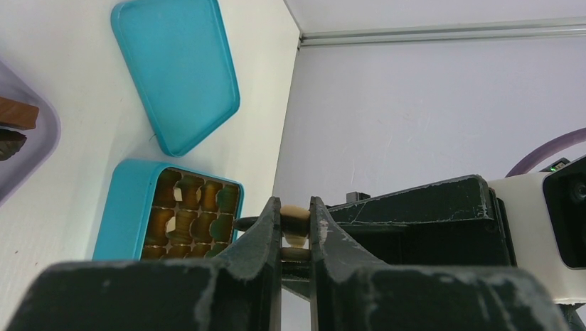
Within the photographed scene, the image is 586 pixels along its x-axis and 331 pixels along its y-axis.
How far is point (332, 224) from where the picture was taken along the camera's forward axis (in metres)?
0.105

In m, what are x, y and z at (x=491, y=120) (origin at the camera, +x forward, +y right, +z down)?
(0.668, 0.442, -0.100)

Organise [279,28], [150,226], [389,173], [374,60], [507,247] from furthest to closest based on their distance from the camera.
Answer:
[374,60] → [389,173] → [279,28] → [150,226] → [507,247]

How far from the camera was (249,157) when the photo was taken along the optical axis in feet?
1.965

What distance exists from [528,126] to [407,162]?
26.1cm

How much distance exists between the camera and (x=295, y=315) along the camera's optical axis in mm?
721

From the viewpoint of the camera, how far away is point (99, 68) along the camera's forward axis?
308 millimetres

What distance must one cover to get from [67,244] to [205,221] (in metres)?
0.159

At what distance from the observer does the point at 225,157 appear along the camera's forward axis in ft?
1.717

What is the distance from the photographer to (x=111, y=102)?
323 mm

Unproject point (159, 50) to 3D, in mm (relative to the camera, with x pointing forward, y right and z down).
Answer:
(372, -161, -139)

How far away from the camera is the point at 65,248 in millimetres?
293

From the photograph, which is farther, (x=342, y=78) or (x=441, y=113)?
(x=342, y=78)

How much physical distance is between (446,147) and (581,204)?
610mm

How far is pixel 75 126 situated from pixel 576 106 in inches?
34.11

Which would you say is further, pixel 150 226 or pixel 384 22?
pixel 384 22

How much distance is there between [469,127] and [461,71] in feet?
0.461

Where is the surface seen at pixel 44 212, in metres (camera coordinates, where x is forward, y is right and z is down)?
(0.274, -0.219, 0.041)

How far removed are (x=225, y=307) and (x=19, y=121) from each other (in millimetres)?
290

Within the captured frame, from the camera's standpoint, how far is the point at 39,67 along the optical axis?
10.23 inches

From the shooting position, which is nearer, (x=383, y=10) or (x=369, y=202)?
(x=369, y=202)

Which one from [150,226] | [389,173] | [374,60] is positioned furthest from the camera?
[374,60]

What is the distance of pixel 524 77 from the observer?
2.178 feet
